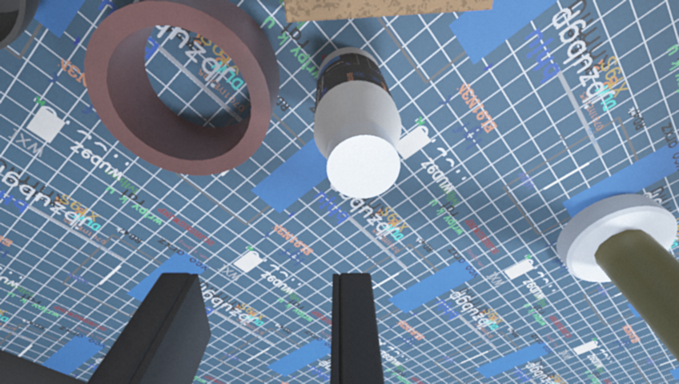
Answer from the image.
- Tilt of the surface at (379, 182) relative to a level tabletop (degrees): 0
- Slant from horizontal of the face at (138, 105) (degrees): 90
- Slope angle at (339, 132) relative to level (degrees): 88
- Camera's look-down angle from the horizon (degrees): 55
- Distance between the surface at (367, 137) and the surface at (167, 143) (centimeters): 15
